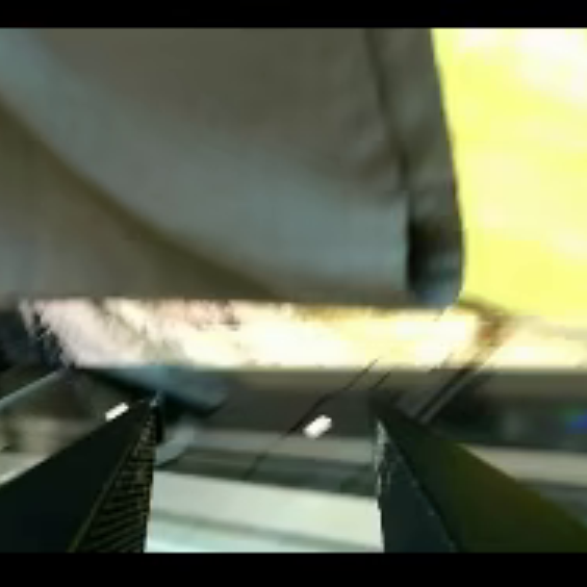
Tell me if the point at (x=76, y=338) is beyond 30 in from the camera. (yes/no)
No.
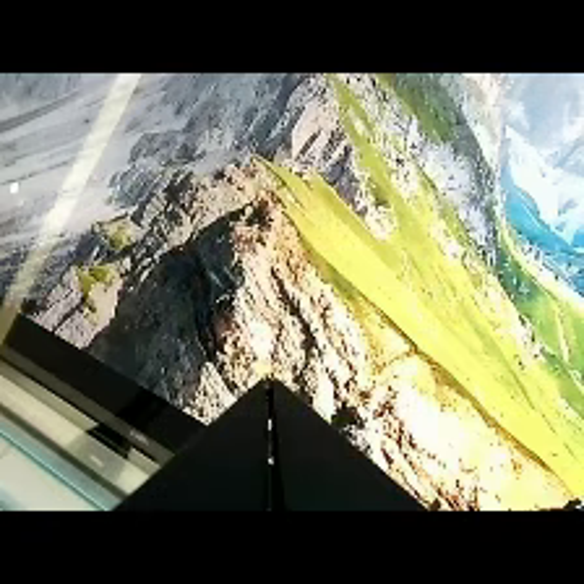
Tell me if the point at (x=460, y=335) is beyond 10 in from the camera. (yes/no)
Yes.
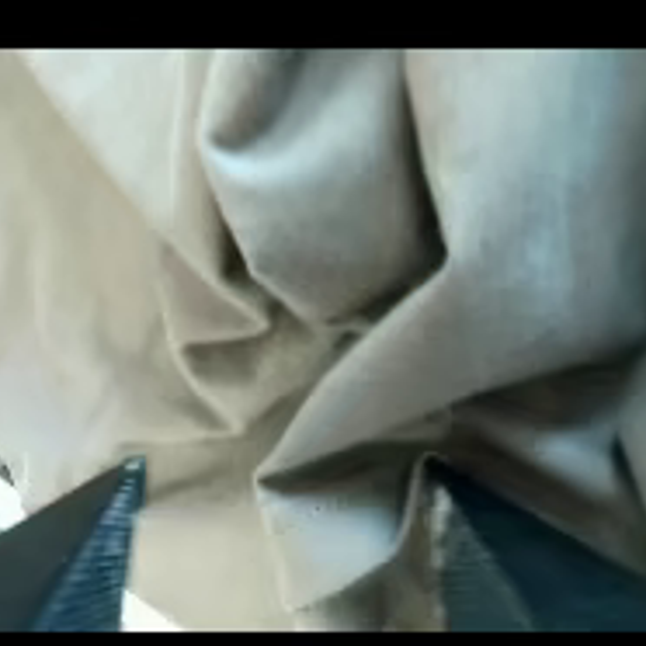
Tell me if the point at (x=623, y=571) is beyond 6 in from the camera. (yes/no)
No.
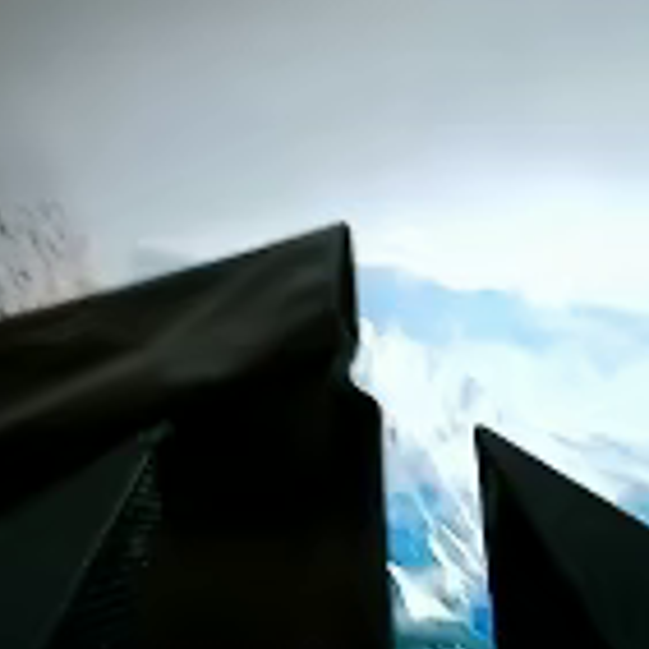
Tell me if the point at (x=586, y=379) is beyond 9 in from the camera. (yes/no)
Yes.
